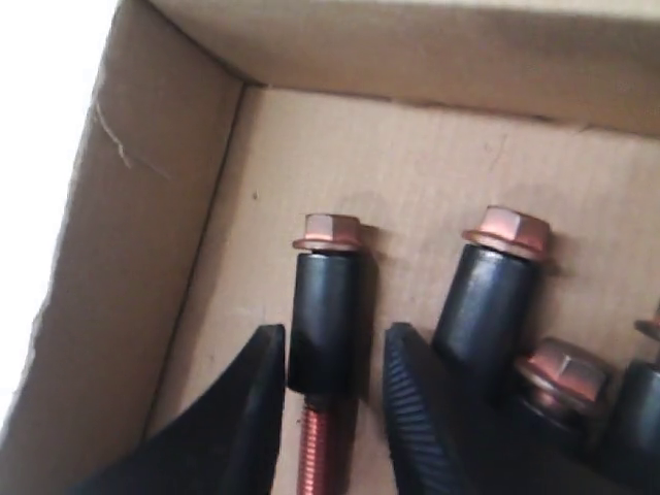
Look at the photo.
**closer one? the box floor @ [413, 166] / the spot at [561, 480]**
The spot at [561, 480]

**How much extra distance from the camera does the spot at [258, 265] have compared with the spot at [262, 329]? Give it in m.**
Around 0.033 meters

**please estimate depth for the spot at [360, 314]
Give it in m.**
Around 0.130 meters

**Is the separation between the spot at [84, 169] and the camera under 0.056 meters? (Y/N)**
N

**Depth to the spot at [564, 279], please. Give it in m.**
Around 0.114 meters

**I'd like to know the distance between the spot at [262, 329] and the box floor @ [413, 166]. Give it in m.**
Around 0.056 meters

